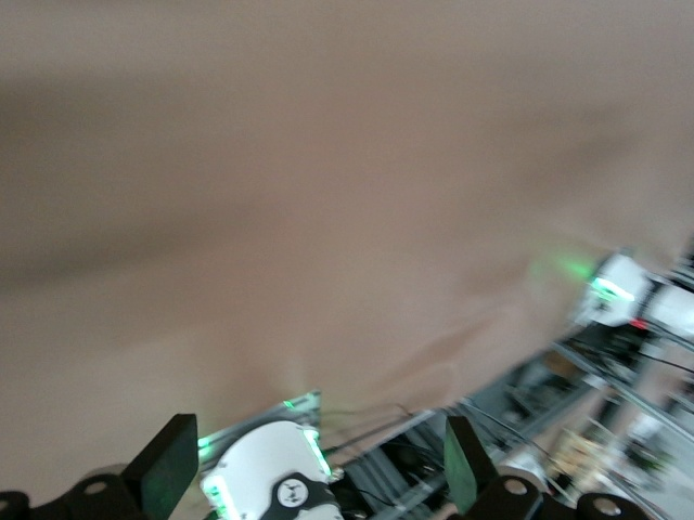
Query: Is the point at <645, 213> more remote from the camera than the point at <414, 327>?
Result: Yes
Query: Is the point at <624, 286> more remote from the camera than the point at <11, 158>?
Result: Yes
Query: Is the point at <156, 352> more remote from the camera than the point at <347, 363>?
Result: No
Query: For this image, determine the depth of the point at <365, 414>.
Result: 0.795 metres
